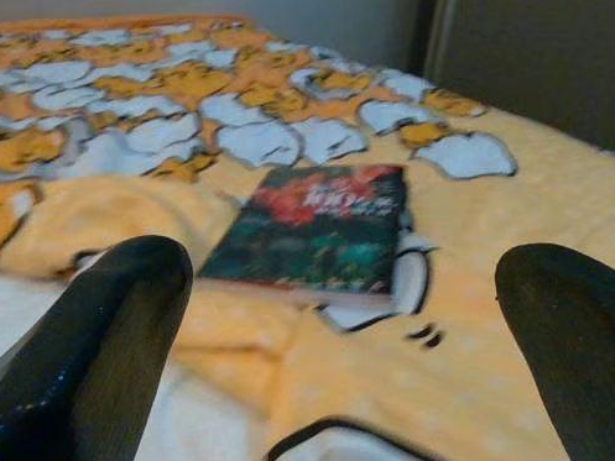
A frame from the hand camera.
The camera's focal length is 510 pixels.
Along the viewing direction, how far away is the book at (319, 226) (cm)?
41.2 cm
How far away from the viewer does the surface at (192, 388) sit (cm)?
30.1 cm
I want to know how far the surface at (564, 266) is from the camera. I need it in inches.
3.4 in
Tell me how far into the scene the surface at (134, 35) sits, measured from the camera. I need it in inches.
40.6 in
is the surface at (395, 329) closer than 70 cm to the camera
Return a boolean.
true
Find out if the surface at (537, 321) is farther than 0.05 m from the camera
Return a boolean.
true
